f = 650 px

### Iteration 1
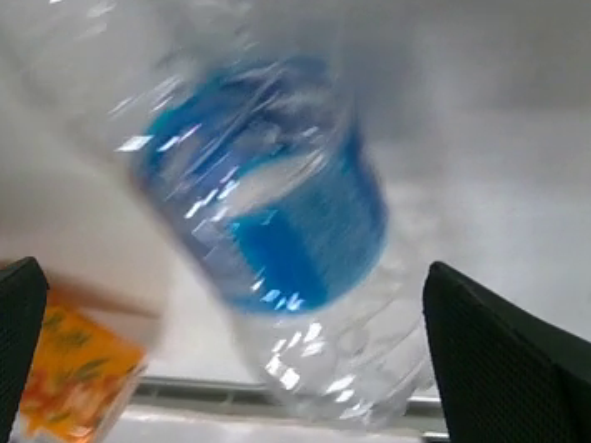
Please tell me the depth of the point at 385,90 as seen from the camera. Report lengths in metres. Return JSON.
{"result_m": 0.185}

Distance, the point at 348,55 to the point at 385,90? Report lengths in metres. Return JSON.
{"result_m": 0.016}

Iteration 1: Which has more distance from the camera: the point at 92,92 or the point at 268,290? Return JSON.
{"result": "point at 92,92"}

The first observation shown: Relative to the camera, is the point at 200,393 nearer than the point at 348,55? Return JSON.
{"result": false}


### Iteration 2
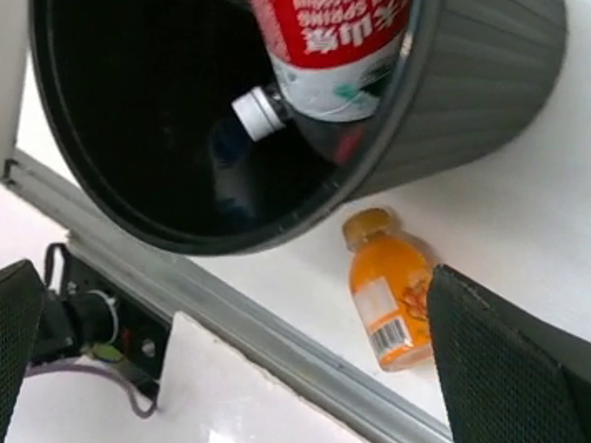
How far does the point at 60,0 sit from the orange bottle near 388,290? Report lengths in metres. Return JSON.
{"result_m": 0.290}

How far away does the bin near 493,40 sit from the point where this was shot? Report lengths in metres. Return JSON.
{"result_m": 0.301}

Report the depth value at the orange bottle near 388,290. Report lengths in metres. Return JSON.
{"result_m": 0.475}


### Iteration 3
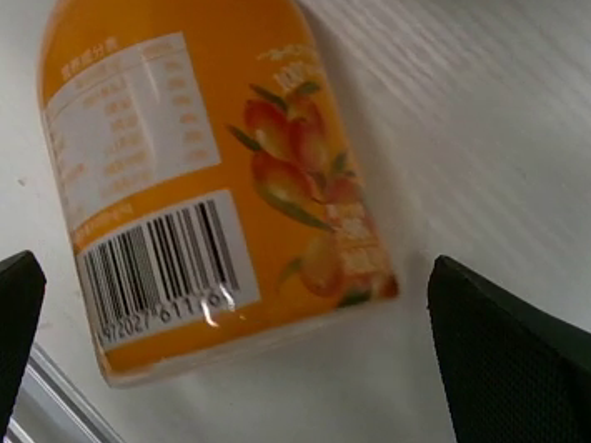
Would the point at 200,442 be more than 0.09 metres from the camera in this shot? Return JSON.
{"result": true}


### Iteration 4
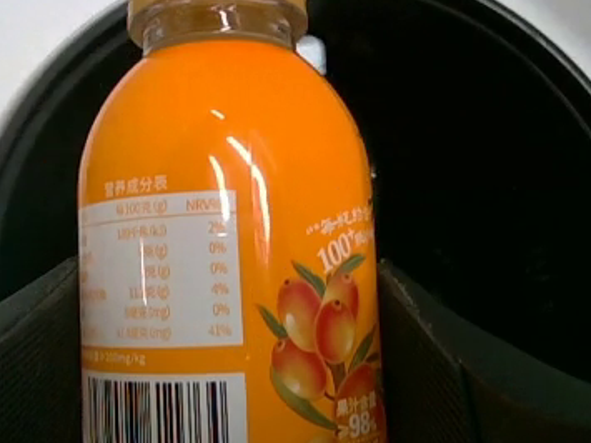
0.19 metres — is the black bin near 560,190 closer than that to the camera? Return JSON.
{"result": false}

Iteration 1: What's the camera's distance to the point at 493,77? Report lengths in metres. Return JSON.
{"result_m": 0.175}

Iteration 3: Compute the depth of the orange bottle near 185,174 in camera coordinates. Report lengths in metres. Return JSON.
{"result_m": 0.112}


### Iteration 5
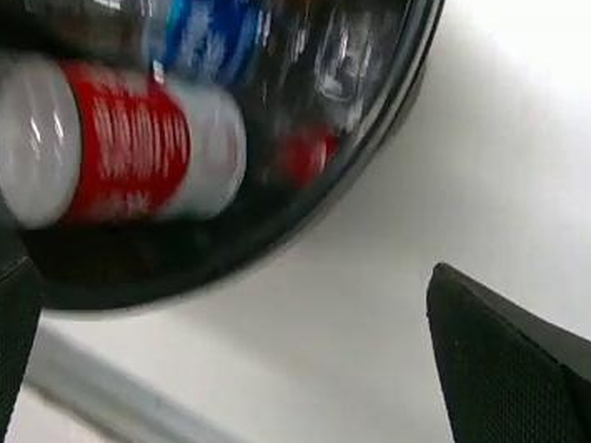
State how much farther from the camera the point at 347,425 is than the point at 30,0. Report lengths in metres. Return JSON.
{"result_m": 0.165}

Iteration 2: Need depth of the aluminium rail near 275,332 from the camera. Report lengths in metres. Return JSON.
{"result_m": 0.628}

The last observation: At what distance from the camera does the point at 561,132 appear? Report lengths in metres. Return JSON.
{"result_m": 0.410}

